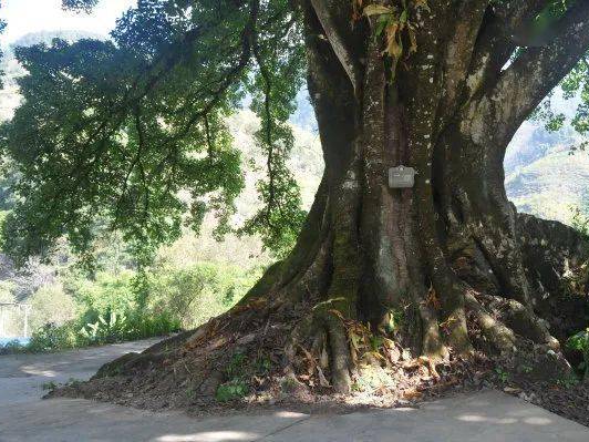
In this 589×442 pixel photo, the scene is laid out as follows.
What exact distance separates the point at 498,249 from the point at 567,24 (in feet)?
8.78

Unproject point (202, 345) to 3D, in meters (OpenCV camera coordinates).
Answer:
(-0.87, 1.17, 5.31)

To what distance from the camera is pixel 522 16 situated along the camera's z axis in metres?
6.31

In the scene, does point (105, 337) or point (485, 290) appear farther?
point (105, 337)

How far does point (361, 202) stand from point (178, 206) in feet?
24.1

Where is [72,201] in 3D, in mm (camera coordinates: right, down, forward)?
(-3890, -349, 9869)

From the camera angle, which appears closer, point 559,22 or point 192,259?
point 559,22

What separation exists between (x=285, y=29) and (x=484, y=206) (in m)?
6.54

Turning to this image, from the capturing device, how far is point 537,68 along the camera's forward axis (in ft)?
20.3

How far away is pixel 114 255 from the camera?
3822 centimetres

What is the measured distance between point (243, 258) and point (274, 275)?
25.3 meters

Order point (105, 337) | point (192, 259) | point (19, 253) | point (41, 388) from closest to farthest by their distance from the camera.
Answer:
point (41, 388) → point (19, 253) → point (105, 337) → point (192, 259)

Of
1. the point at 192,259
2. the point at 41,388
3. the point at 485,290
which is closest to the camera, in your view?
the point at 485,290

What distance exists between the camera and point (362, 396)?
406 centimetres

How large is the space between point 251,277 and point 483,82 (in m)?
15.6

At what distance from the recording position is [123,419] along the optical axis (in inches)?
154

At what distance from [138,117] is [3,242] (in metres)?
3.41

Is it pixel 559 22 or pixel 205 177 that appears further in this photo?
pixel 205 177

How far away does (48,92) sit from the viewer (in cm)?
855

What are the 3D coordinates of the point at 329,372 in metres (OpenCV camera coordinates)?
(0.27, 1.19, 4.36)

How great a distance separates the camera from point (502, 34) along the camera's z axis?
241 inches

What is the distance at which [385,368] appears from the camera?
14.5ft

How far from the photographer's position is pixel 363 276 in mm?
5242
